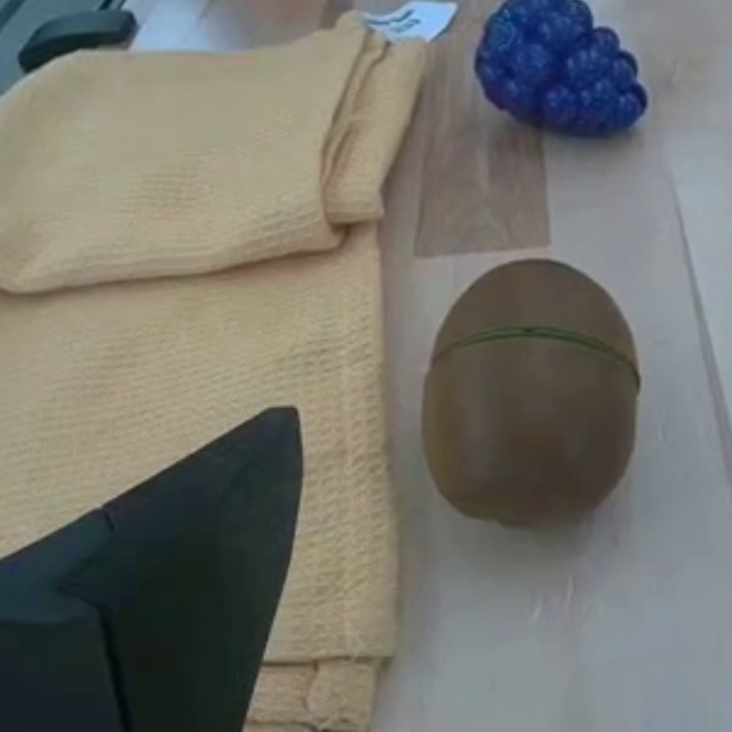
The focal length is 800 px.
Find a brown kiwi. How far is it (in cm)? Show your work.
Pixel: (528, 389)
Edge pixels: (529, 259), (529, 525)
Size in pixels = 525 - 259 = 266 px
Physical size ≈ 6.3 cm
Depth = focal length · physical size / size in pixels = 800 · 6.3 / 266 = 18.9 cm
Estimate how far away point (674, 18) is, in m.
0.348
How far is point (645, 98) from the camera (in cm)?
28.9
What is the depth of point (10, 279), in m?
0.271
